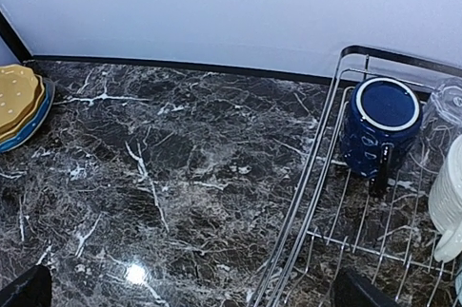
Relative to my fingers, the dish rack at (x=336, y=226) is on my right.
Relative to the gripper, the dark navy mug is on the right.
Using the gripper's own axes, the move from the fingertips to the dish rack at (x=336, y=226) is 16.8 cm to the right, 16.6 cm down and 19.5 cm forward.
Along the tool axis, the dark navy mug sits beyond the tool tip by 19.6 cm.
